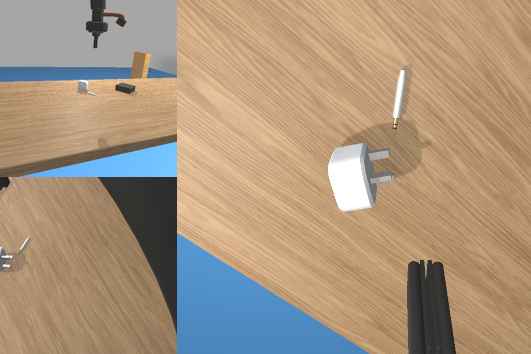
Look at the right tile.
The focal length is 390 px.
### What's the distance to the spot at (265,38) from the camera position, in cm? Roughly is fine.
Roughly 28 cm.

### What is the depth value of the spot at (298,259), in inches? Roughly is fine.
Roughly 15 in.

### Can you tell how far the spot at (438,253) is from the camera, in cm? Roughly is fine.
Roughly 36 cm.

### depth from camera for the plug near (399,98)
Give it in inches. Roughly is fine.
Roughly 11 in.

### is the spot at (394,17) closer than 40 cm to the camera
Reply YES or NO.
YES.

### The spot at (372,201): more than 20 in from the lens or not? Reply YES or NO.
NO.

